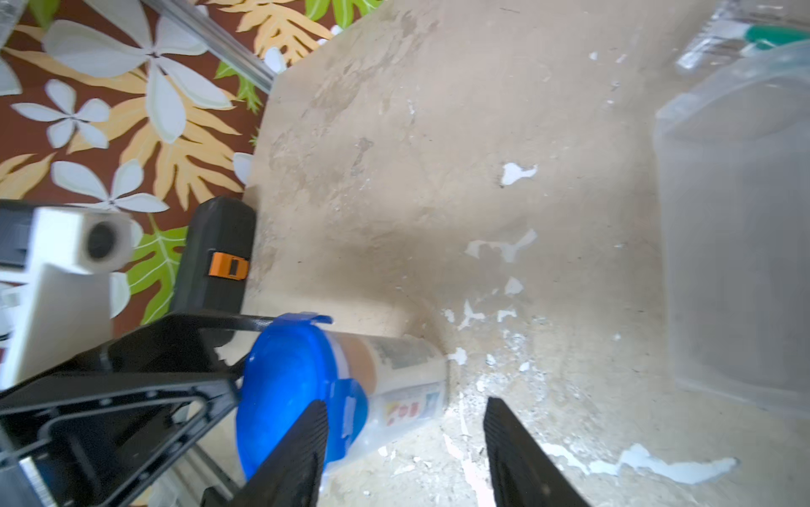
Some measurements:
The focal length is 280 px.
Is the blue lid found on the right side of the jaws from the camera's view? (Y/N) N
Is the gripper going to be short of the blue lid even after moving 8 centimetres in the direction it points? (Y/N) N
